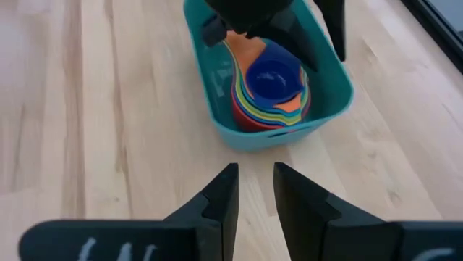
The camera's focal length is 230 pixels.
Operator: My hand camera: how far up or down to the measuring cups at <271, 80> from my aim? In meters, please.
Robot: up 0.021
Operator: How far forward must the end effector still travel before its fingertips draw even with the measuring cups at <271, 80>? In meters, please. Leave out the unit.
Robot: 0.144
Operator: Is the measuring cups at <271, 80> located at the right of the gripper, in this picture? Return a boolean.
Robot: true
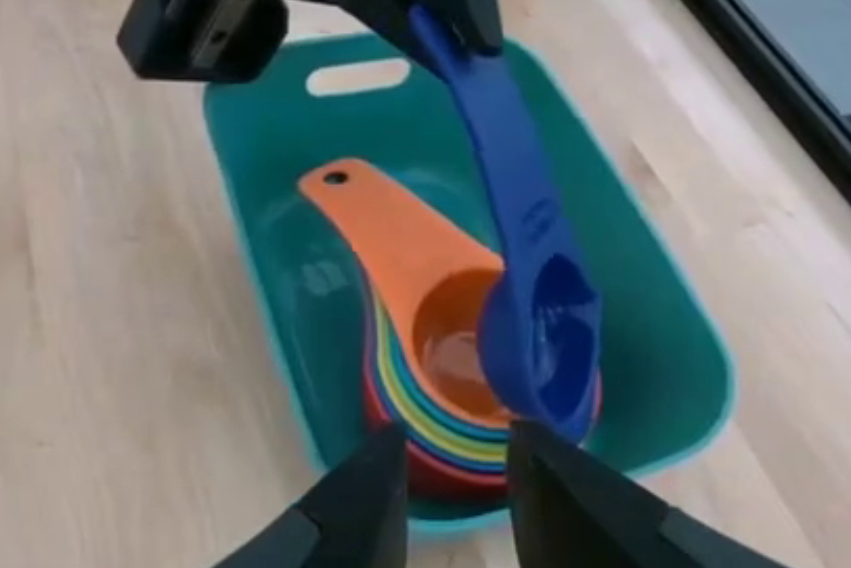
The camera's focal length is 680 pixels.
Operator: How far forward must the end effector still travel before its fingertips draw even with the basket at <663, 328>? In meters, please. Leave out the unit.
Robot: 0.140
Operator: Is the basket at <663, 328> located at the right of the gripper, in this picture? Return a boolean.
Robot: true
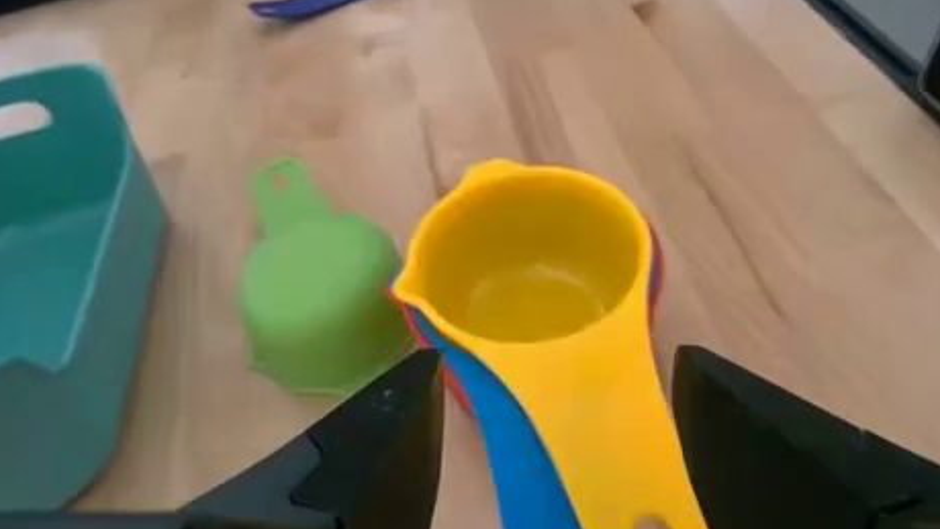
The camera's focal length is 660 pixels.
Operator: How far forward must the end effector still travel before its fingertips draw even with the yellow cup at <536, 295>? In meters, please. Leave out the unit.
Robot: 0.126
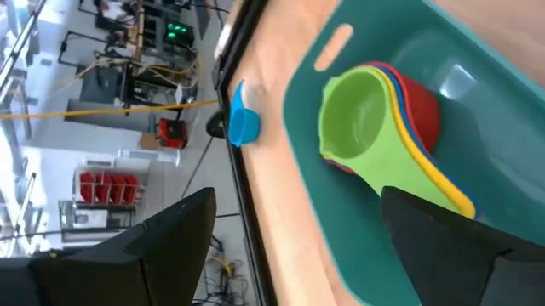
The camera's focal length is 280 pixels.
Operator: How far forward must the end effector still travel before its fingertips draw even with the light blue cup at <243, 126>? In meters, please. Leave out the unit.
Robot: 0.373
